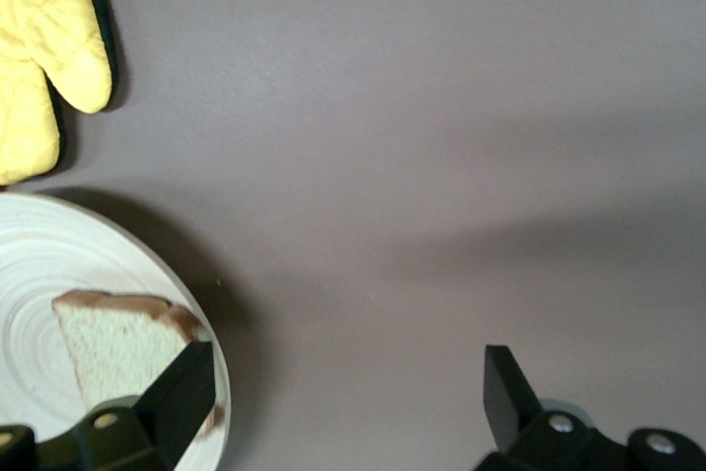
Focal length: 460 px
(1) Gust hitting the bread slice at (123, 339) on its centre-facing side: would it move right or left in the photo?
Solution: left
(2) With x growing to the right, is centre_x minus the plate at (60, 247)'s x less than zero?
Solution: no
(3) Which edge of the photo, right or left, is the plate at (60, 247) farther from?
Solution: right
